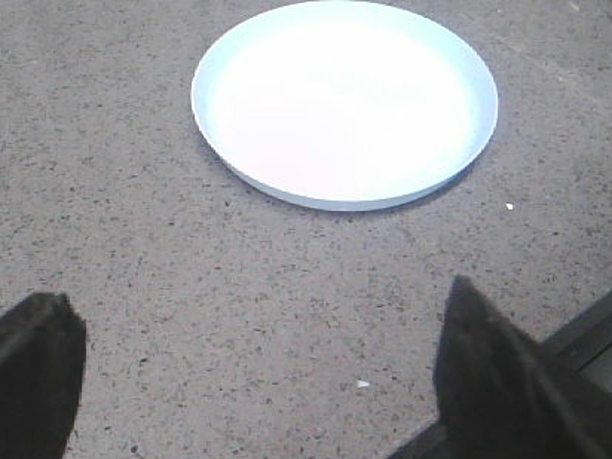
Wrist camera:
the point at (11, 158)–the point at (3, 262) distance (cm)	8
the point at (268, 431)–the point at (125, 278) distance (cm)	11
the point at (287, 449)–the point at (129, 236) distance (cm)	14
